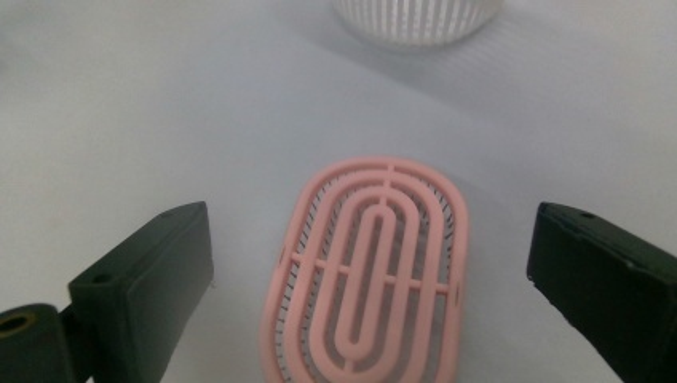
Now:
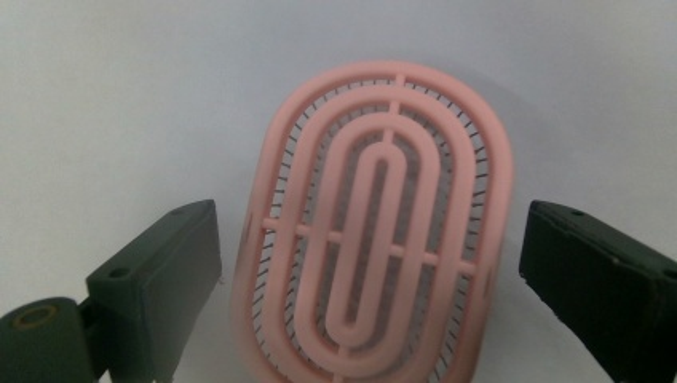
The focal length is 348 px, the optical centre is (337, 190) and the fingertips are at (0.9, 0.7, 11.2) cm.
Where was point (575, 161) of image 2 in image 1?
[526, 235]
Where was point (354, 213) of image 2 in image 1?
[358, 252]
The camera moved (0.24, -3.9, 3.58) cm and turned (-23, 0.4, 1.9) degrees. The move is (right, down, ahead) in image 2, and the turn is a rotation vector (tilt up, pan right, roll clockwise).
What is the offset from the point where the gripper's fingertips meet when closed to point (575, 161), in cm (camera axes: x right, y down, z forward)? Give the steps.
In image 1: (526, 235)
Lens distortion: small
With the camera's turn undone = (526, 235) rotated by (23, -0.4, -1.9) degrees = (528, 86)
Disparity in y = 86 - 161 = -75 px
Pixels from centre = 86 - 190 = -104 px
Depth = (focal length · move down - pixels from centre · move ahead) / disparity = (348 · (-3.9) - (-104) · 3.58) / (-75) = (-1357.2 - (-372.32)) / (-75) = -984.88 / (-75) = 13.1 cm
Right of the camera = (x - centre x) · depth / focal length = (575 - 337) · 13.1 / 348 = 9.0 cm
Down from the camera = (y - centre y) · depth / focal length = (161 - 190) · 13.1 / 348 = -1.1 cm
Offset = (right, down, depth) - fingertips = (9.0, -1.1, 13.1) - (0.9, 0.7, 11.2) = (8.1, -1.8, 1.9) cm
Between the fingers? no
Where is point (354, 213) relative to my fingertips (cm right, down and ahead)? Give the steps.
In image 1: (358, 252)
Lens distortion: small
With the camera's turn undone = (358, 252) rotated by (23, -0.4, -1.9) degrees = (355, 110)
Disparity in y = 110 - 213 = -103 px
Pixels from centre = 110 - 190 = -80 px
Depth = (focal length · move down - pixels from centre · move ahead) / disparity = (348 · (-3.9) - (-80) · 3.58) / (-103) = (-1357.2 - (-286.4)) / (-103) = -1070.8 / (-103) = 10.4 cm
Right of the camera = (x - centre x) · depth / focal length = (354 - 337) · 10.4 / 348 = 0.5 cm
Down from the camera = (y - centre y) · depth / focal length = (213 - 190) · 10.4 / 348 = 0.7 cm
Offset = (right, down, depth) - fingertips = (0.5, 0.7, 10.4) - (0.9, 0.7, 11.2) = (-0.4, 0.0, -0.8) cm
Between the fingers? yes
